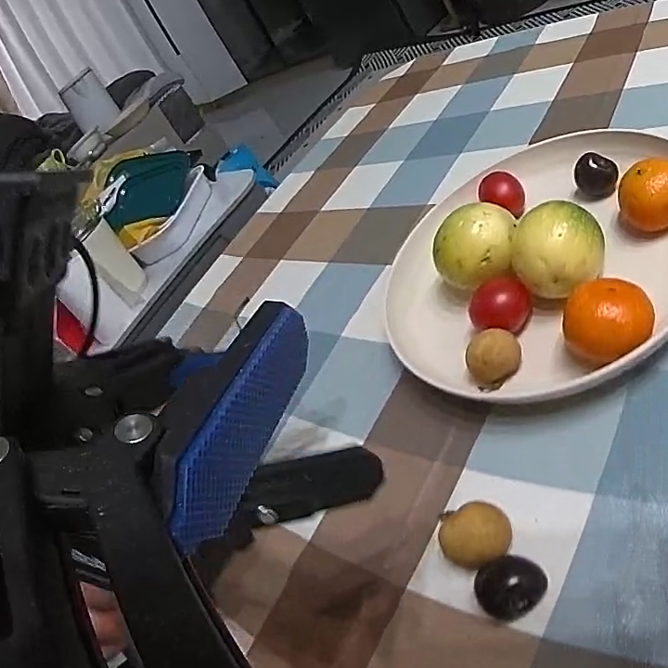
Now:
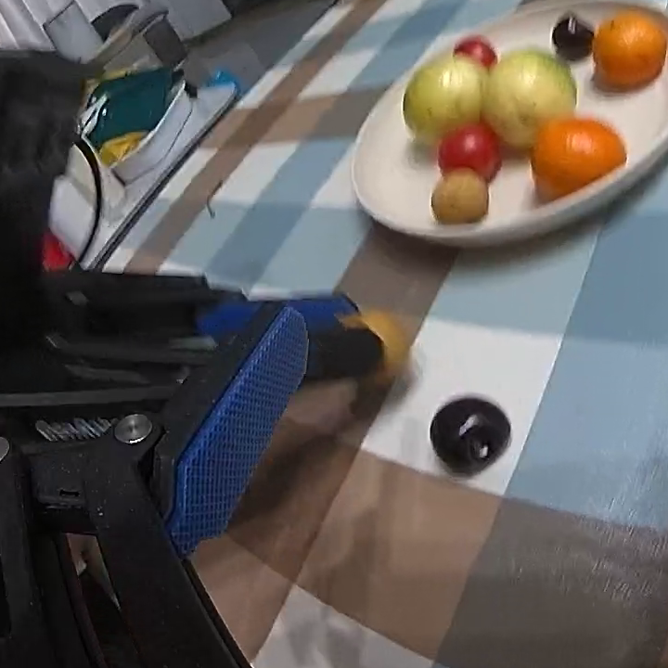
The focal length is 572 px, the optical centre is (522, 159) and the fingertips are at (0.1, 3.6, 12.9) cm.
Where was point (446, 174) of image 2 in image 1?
[478, 330]
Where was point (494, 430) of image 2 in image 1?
[533, 586]
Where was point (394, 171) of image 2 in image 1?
[425, 309]
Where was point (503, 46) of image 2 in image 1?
[529, 181]
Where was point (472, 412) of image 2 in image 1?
[513, 573]
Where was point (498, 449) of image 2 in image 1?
[536, 600]
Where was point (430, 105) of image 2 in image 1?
[459, 256]
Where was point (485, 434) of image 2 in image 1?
[525, 591]
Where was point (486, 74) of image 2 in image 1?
[515, 225]
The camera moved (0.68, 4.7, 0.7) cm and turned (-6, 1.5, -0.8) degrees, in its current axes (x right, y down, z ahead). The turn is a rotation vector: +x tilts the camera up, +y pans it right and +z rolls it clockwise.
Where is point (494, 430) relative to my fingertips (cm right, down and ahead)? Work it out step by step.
In image 1: (533, 586)
Lens distortion: too large to triangulate
Estimated depth: about 16.9 cm
Right of the camera: about -0.9 cm
Down from the camera: about 8.7 cm
Offset = (right, down, depth) - fingertips = (-0.9, 8.7, 16.9) - (0.1, 3.6, 12.9) = (-1.0, 5.1, 4.0) cm
If I closed now, would that point be between the fingertips? no
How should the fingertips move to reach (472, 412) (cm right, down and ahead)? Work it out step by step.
In image 1: (513, 573)
Lens distortion: too large to triangulate
Estimated depth: about 17.2 cm
Right of the camera: about -1.6 cm
Down from the camera: about 8.2 cm
Offset = (right, down, depth) - fingertips = (-1.6, 8.2, 17.2) - (0.1, 3.6, 12.9) = (-1.7, 4.6, 4.3) cm
If I closed now, would that point be between the fingertips? no
